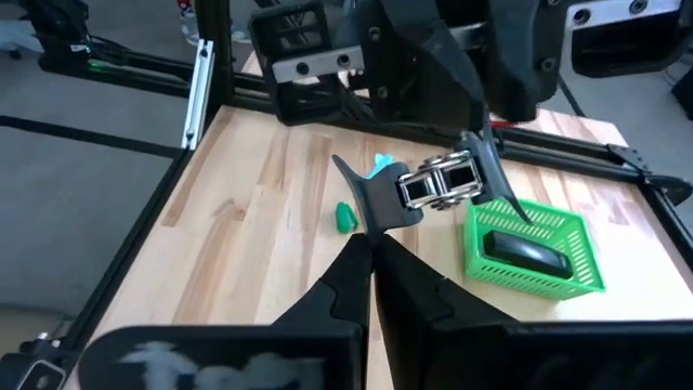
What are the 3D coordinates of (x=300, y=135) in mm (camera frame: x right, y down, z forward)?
(-68, -91, 546)

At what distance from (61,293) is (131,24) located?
1800 millimetres

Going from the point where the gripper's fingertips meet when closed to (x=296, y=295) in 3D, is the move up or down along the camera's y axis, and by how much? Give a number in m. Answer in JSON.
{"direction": "down", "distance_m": 0.090}

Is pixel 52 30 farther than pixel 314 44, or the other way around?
pixel 52 30

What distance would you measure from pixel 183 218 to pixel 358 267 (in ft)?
1.28

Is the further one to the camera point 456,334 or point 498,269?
point 498,269

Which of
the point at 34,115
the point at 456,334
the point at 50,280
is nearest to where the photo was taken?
the point at 456,334

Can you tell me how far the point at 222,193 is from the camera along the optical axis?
0.45m

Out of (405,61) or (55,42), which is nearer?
(405,61)

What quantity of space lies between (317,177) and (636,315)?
0.44 meters

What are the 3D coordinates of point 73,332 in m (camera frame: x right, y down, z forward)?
(-0.249, 0.126, 0.320)

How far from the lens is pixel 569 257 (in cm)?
43.8

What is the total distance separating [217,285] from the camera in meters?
0.37

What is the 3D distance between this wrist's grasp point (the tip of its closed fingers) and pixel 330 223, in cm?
34.2

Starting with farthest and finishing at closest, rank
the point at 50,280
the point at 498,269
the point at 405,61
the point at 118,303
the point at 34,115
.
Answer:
the point at 34,115, the point at 50,280, the point at 498,269, the point at 118,303, the point at 405,61

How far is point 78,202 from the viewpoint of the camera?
129.5 cm

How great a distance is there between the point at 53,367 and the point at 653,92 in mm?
3904

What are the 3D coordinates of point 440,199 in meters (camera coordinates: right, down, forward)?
(0.028, 0.001, 0.103)

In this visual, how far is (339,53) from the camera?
6.44 inches

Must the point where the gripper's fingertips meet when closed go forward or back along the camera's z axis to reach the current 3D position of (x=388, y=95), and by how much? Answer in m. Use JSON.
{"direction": "forward", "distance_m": 0.055}

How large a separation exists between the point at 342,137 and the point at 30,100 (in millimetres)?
1850

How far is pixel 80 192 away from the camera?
132.2 centimetres

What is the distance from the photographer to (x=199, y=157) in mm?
483

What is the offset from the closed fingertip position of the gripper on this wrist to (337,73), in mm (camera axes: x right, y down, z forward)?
(-14, -78, 65)

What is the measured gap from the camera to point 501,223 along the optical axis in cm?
47.0

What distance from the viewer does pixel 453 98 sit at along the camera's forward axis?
5.03 inches

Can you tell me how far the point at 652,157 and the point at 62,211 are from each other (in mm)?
3160
